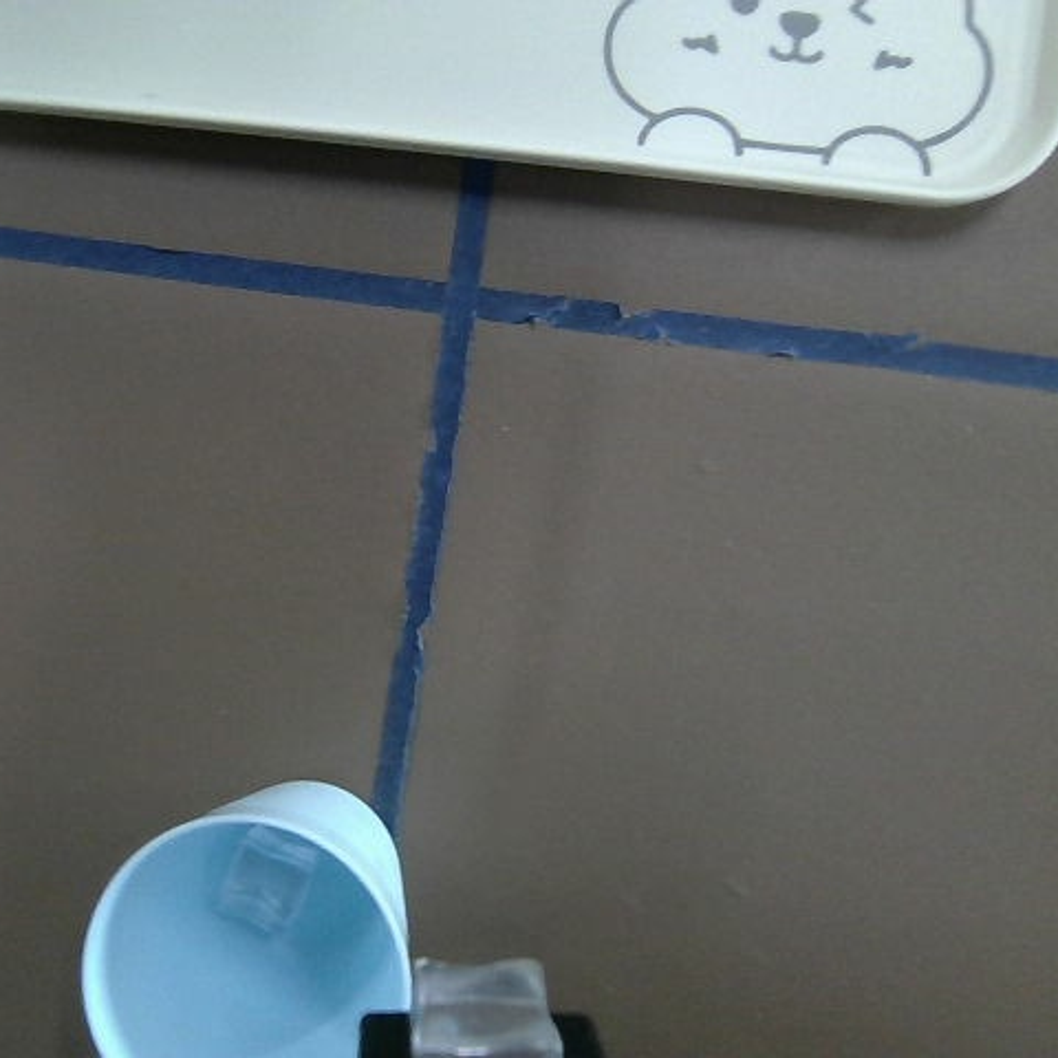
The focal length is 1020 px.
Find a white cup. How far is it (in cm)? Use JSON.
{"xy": [247, 935], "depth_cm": 30.6}
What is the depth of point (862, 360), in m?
0.302
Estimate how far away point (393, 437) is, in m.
0.315
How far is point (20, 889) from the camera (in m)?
0.324
